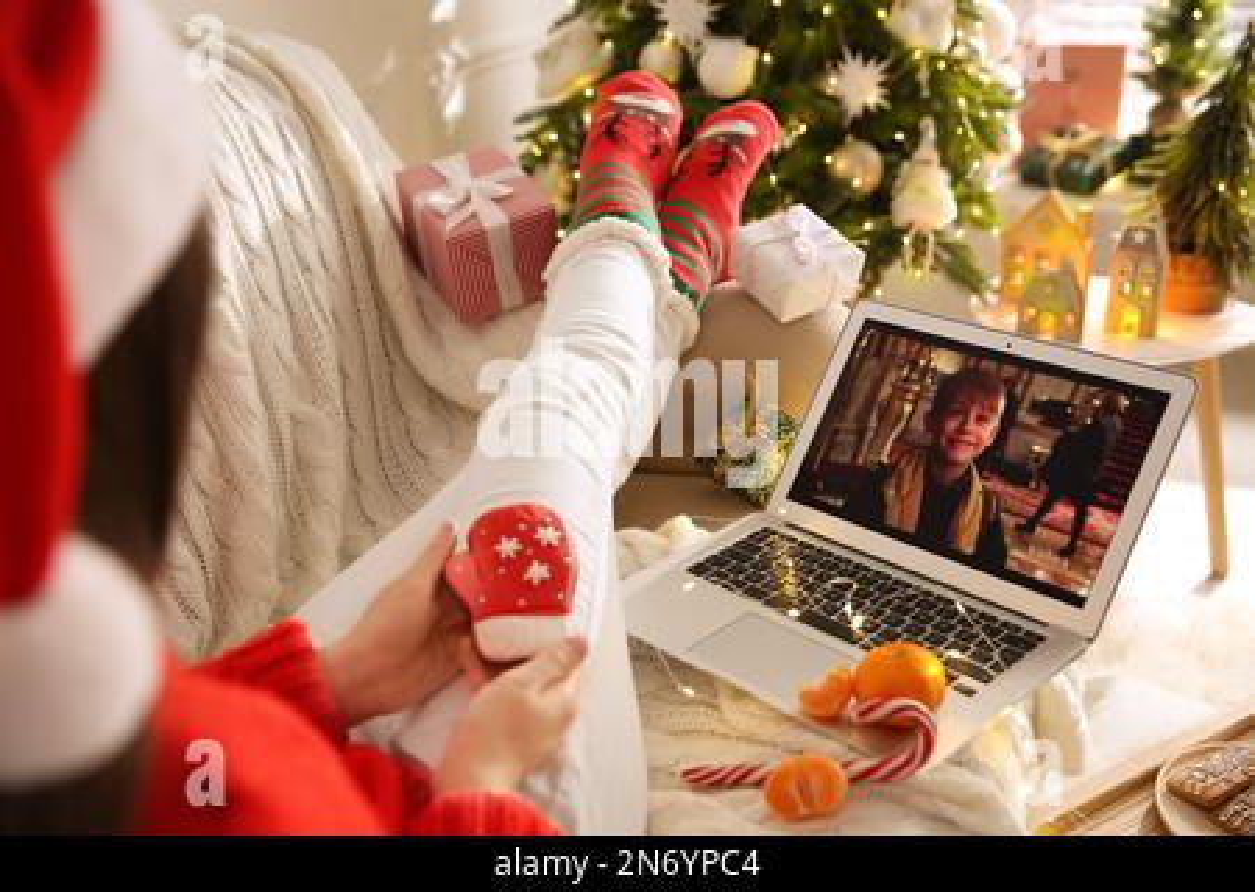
* **point 1069,243 range from camera (m):** 2.3
* **camera-to-gift box seen at 478,232 distance (m):** 1.9
* **nearer to lens (the candy cane seen at 852,765 / the laptop):** candy cane
